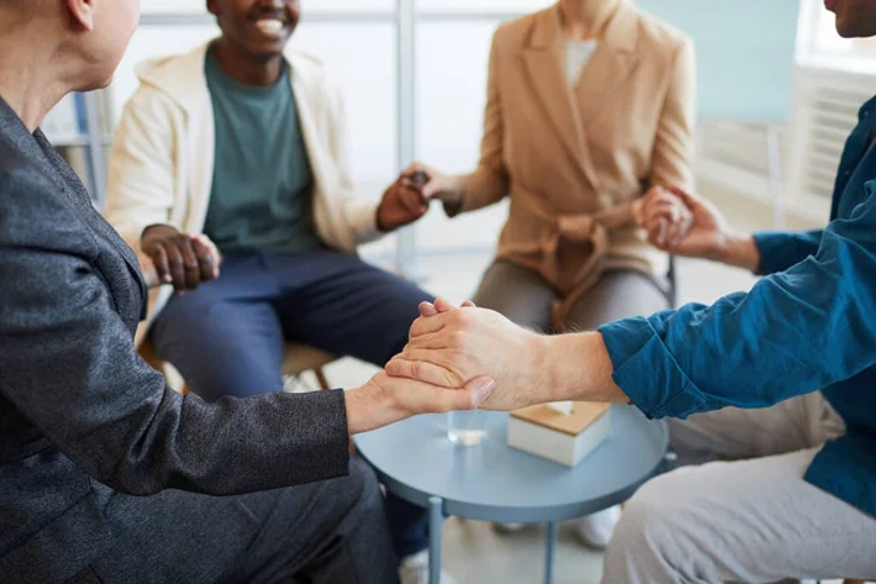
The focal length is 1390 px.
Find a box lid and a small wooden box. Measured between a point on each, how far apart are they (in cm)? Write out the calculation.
Box lid: pixel (562, 419), depth ~ 213.4 cm
Small wooden box: pixel (559, 431), depth ~ 211.4 cm
Offset across the image ~ 1.7 cm
Depth offset = 213.4 - 211.4 = 2.0 cm
Total distance = sqrt(offset across the image**2 + depth offset**2) = sqrt(1.7**2 + 2.0**2) = 2.6 cm
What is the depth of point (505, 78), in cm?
271.4
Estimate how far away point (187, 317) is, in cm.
242.8
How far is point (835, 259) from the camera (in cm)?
175.1
